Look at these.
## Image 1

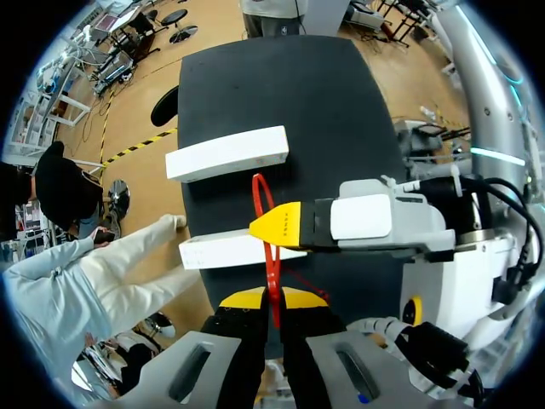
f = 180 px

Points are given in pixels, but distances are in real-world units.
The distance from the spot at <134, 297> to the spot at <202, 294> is 0.81 m.
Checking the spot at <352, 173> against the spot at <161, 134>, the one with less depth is the spot at <352, 173>.
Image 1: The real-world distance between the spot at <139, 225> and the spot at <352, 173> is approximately 1.62 m.
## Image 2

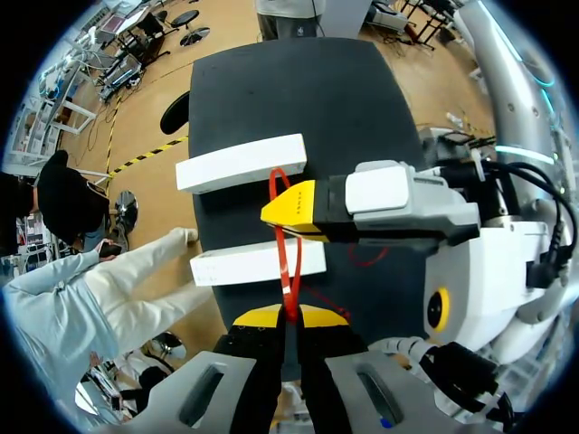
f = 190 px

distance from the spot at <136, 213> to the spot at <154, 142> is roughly 0.62 m
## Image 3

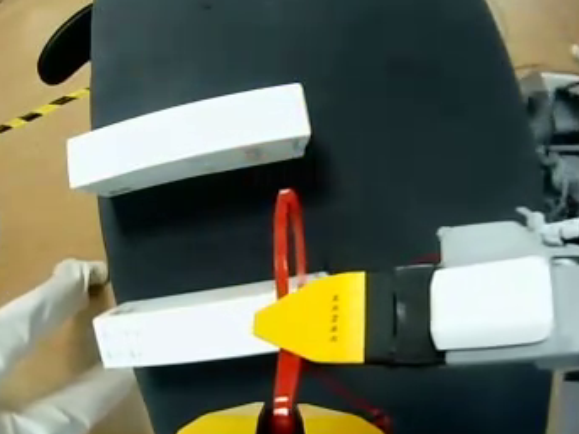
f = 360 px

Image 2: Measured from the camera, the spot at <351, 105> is 0.46 m away.
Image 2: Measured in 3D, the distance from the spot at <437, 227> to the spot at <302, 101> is 0.51 m.
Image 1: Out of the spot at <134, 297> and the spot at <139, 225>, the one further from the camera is the spot at <139, 225>.
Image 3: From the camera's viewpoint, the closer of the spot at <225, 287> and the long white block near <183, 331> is the long white block near <183, 331>.
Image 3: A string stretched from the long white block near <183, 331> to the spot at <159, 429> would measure 0.24 m.
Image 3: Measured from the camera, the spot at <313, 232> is 0.47 m away.
